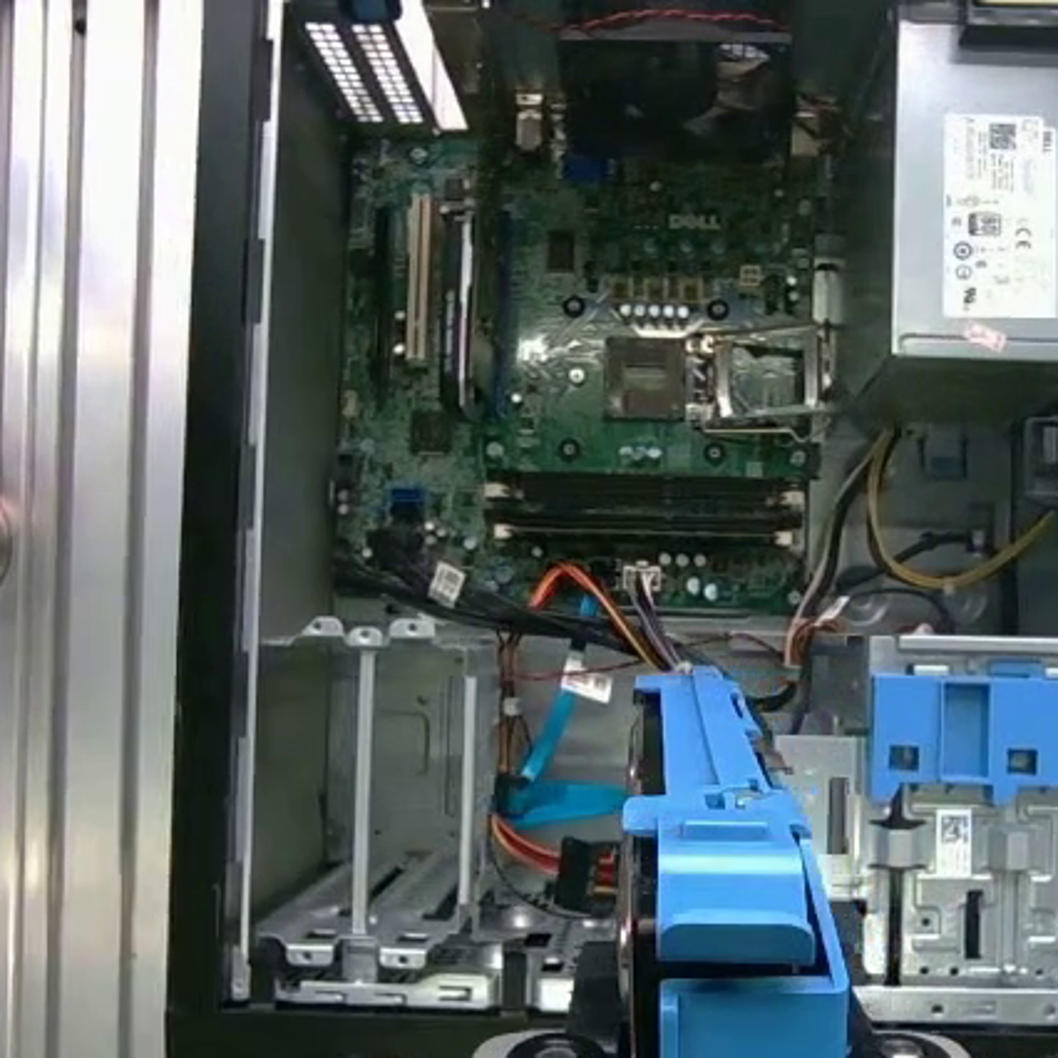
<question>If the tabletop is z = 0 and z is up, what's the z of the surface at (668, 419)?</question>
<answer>Relative to the tabletop, the height of the surface at (668, 419) is 0.9 in.</answer>
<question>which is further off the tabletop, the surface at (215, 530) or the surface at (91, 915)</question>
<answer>The one that's higher is the surface at (215, 530).</answer>
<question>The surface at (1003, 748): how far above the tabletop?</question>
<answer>The surface at (1003, 748) is 6.9 in above the tabletop.</answer>
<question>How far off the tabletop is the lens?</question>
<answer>The lens's height over the tabletop is 20.8 in.</answer>
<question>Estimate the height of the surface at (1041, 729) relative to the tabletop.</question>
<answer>Measured up from the tabletop, the surface at (1041, 729) is at 6.9 in.</answer>
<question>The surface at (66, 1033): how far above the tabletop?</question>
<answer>Measured up from the tabletop, the surface at (66, 1033) is at 0.0 in.</answer>
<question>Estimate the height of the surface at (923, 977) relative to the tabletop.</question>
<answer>Relative to the tabletop, the height of the surface at (923, 977) is 6.5 in.</answer>
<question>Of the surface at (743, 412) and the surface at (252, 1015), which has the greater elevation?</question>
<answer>The one that's higher is the surface at (252, 1015).</answer>
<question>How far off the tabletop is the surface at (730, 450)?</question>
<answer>Relative to the tabletop, the height of the surface at (730, 450) is 0.8 in.</answer>
